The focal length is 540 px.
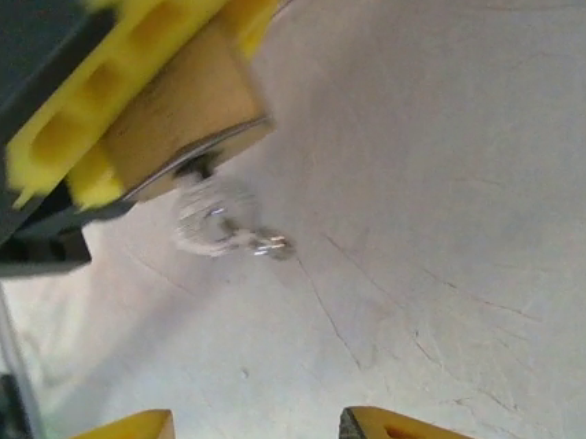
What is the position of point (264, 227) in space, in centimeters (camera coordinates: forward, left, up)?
(24.5, 1.3, -0.4)

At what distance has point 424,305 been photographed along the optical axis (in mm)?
181

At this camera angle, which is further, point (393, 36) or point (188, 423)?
point (188, 423)

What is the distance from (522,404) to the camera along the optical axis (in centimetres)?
15.4

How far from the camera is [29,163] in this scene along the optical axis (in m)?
0.083

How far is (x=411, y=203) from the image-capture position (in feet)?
0.635

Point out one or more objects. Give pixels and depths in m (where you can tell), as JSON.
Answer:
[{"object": "table", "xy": [502, 179], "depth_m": 0.172}, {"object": "thin silvery key", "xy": [212, 217]}, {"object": "squarish brass-gold padlock", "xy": [188, 110], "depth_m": 0.090}]

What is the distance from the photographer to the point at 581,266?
0.497 ft

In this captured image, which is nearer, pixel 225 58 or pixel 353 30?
pixel 225 58

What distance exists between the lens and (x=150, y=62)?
0.289 ft

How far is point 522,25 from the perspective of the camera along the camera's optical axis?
17.9 centimetres

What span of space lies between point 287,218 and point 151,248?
11.3 centimetres

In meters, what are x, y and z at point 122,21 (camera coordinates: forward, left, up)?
(0.075, 0.024, 0.028)

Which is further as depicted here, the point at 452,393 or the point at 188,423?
the point at 188,423

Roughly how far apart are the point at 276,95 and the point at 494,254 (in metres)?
0.134

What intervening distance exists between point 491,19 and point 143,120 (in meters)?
0.141

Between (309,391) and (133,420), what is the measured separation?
13.3 cm

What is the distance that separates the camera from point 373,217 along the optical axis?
0.669 feet
